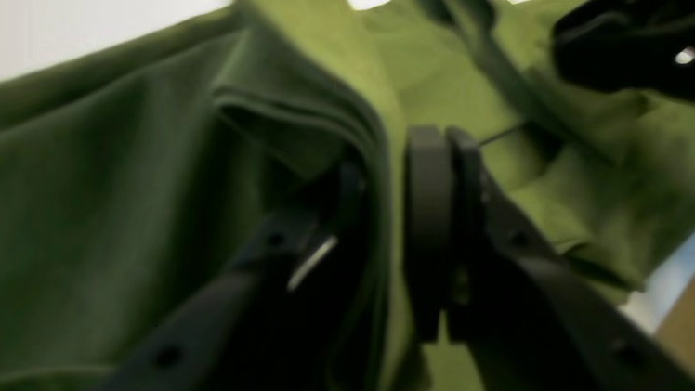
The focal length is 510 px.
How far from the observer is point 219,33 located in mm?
227

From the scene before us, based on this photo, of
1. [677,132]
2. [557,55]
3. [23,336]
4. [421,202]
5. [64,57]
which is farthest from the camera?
[677,132]

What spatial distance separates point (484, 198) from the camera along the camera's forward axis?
3.65 inches

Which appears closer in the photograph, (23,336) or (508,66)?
(23,336)

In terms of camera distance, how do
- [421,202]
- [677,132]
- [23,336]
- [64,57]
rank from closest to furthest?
[421,202]
[23,336]
[64,57]
[677,132]

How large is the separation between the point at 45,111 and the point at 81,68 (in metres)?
0.022

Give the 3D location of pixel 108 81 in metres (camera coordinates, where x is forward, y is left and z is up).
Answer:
(0.198, 0.088, 0.043)

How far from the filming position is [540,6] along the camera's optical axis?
316 millimetres

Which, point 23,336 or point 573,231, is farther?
point 573,231

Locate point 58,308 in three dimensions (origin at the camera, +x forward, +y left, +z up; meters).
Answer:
(0.164, 0.087, -0.034)

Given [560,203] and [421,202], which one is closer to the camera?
[421,202]

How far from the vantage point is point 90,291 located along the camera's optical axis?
0.167m

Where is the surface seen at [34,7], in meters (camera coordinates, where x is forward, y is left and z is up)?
(0.203, 0.117, 0.071)

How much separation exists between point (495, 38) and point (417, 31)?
4.8 centimetres

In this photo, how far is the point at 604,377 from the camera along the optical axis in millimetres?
55

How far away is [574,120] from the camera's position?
284 millimetres

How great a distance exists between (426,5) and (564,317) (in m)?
0.257

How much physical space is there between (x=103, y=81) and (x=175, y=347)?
0.525 ft

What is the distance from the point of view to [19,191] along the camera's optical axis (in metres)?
0.169

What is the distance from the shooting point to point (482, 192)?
0.094 metres

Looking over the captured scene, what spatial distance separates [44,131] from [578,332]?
178mm

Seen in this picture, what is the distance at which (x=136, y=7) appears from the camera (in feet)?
0.718

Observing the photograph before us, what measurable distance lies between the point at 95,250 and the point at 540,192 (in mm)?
218
